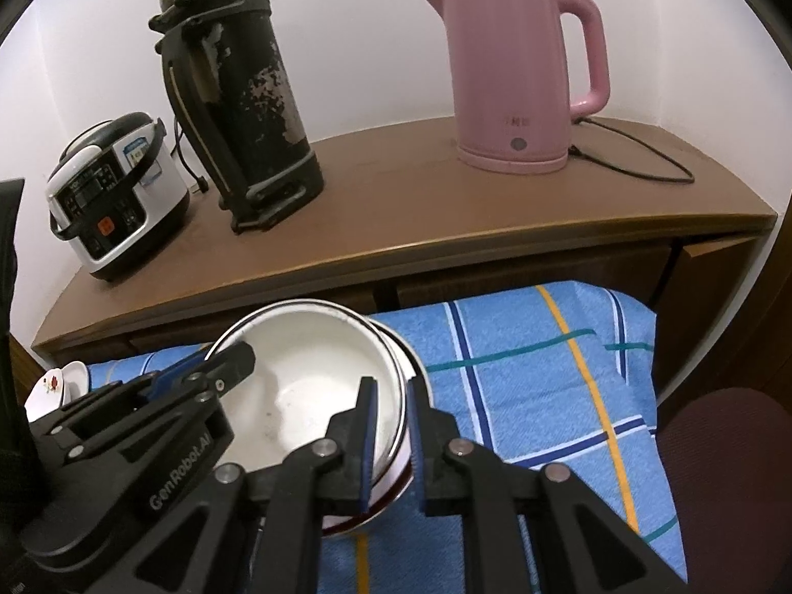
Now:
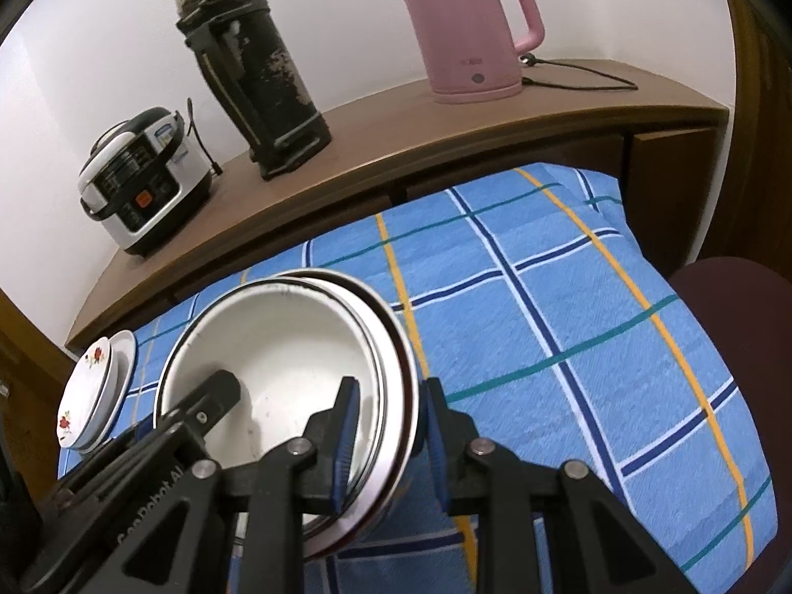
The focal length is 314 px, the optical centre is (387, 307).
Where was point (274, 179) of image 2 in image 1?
[245, 235]
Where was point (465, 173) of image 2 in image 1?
[479, 280]
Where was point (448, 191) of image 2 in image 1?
[450, 309]
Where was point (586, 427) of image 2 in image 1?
out of view
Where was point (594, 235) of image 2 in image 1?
[613, 429]
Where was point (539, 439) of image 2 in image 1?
out of view
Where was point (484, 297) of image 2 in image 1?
hidden
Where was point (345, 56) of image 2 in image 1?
[366, 75]
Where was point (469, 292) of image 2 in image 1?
hidden
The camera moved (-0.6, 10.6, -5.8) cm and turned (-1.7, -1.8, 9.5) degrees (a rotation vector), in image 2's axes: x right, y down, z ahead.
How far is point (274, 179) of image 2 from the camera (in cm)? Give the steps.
Match in image 1: (245, 235)
Lens distortion: too large to triangulate
Depth ≈ 37.0 cm
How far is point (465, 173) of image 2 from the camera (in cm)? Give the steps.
Match in image 1: (479, 280)
Lens distortion: too large to triangulate
Depth ≈ 32.2 cm
